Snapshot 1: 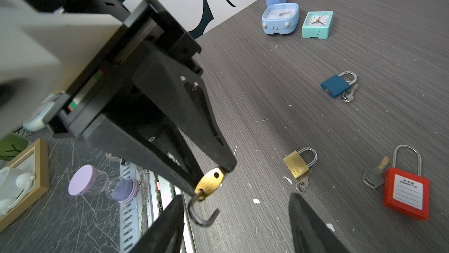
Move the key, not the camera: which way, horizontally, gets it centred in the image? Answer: Left
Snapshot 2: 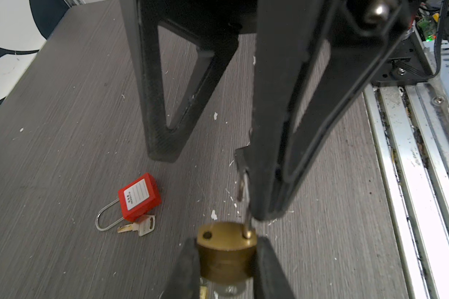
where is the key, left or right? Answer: Left
